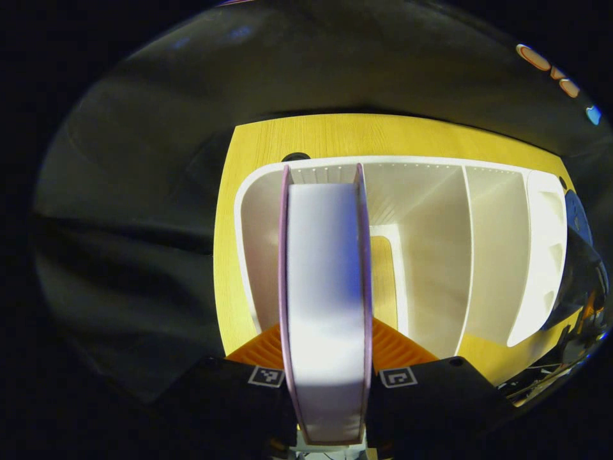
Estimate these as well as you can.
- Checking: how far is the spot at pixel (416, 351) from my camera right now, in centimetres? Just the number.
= 8.0
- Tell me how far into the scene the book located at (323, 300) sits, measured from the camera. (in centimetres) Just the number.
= 8.2
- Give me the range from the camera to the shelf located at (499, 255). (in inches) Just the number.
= 6.0
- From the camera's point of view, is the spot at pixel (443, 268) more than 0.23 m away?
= No
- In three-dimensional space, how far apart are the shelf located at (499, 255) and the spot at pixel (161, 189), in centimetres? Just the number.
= 58.0
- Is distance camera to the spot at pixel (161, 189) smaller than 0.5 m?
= Yes
